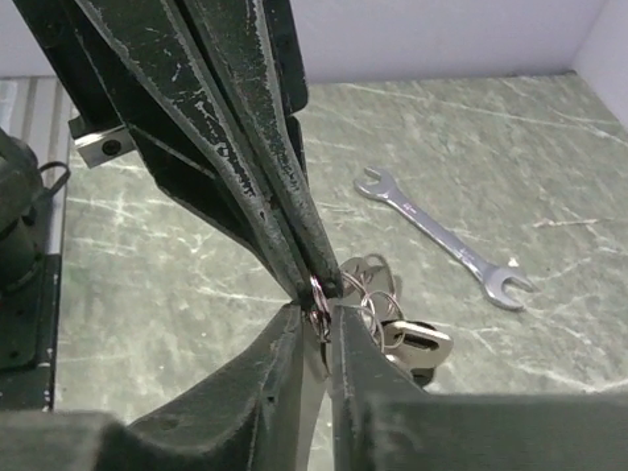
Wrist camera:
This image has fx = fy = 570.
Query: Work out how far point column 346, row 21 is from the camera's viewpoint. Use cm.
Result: 73.0 cm
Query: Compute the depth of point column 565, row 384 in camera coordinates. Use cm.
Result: 49.2 cm
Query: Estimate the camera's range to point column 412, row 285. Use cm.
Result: 54.9 cm
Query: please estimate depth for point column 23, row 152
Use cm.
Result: 43.1 cm
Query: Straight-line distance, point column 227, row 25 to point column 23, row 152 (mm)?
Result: 351 mm
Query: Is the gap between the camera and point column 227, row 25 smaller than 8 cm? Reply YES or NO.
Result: NO
